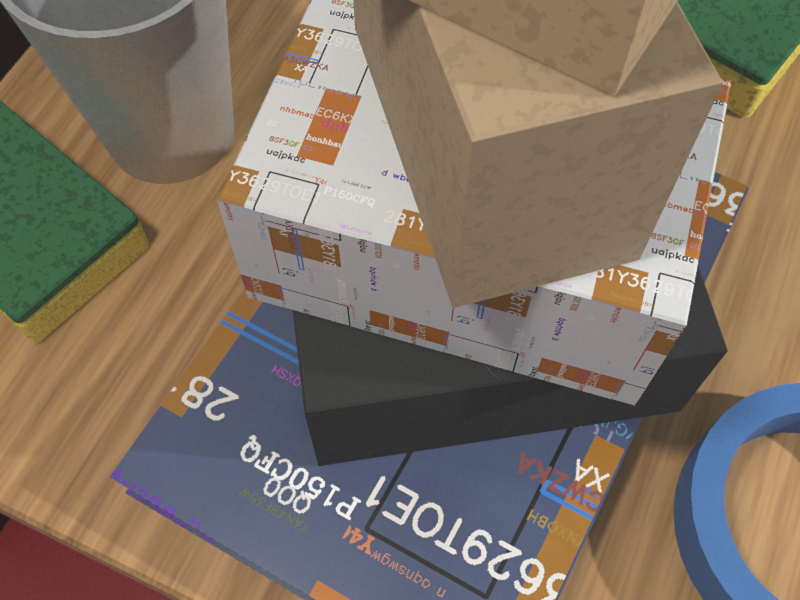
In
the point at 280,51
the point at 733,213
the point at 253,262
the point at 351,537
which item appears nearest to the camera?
the point at 253,262

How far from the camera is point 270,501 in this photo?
0.33 metres

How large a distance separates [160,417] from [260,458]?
0.04 metres

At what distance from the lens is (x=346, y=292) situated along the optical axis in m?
0.27

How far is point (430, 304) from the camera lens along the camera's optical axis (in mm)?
265

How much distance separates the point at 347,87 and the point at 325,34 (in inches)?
0.83

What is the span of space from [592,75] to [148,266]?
0.877ft

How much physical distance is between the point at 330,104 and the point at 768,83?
242 millimetres

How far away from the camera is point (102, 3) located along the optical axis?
39.1 centimetres

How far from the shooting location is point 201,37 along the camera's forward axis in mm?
343

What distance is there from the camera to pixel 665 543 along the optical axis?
1.127ft

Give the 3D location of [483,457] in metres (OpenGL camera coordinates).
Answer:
(0.030, -0.057, -0.335)

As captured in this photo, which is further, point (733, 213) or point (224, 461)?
point (733, 213)

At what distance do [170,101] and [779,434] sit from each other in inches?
10.67

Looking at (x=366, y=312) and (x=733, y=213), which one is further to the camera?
(x=733, y=213)

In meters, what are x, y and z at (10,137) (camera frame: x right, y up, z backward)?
(-0.166, 0.069, -0.396)

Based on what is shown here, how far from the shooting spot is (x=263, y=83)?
442 millimetres

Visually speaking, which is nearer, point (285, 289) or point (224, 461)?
point (285, 289)

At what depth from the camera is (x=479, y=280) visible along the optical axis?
223mm

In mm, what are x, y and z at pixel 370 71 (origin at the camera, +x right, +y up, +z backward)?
(-8, 66, -266)

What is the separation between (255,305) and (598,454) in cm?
14.2

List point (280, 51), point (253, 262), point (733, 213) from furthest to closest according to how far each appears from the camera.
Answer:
1. point (280, 51)
2. point (733, 213)
3. point (253, 262)

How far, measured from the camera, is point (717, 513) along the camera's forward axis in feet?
1.06
